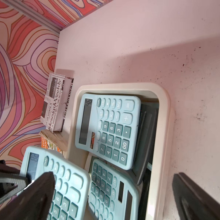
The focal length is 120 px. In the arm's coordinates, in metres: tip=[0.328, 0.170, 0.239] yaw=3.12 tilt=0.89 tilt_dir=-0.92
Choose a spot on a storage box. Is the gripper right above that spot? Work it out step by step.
Storage box: at (164, 133)
Spot straight below the gripper: (158, 160)
Gap right in the image ~ 0.011 m
Gap up in the image ~ 0.034 m
Image right, in the arm's axes = (cos(yaw), sin(yaw)) = (cos(3.12), sin(3.12)) = (-1.000, 0.022)
Image up, in the arm's axes = (-sin(yaw), cos(yaw)) = (-0.022, -1.000)
Move = gap right * image right + gap up * image up = 0.011 * (-1.000, 0.022) + 0.034 * (-0.022, -1.000) = (-0.012, -0.034) m
Target = tip + move = (0.328, 0.170) + (-0.012, -0.034) = (0.316, 0.136) m
Length of the move = sqrt((-0.012)**2 + (-0.034)**2) = 0.036 m
Lined up (within 0.02 m)? 0.036 >= 0.02, so no
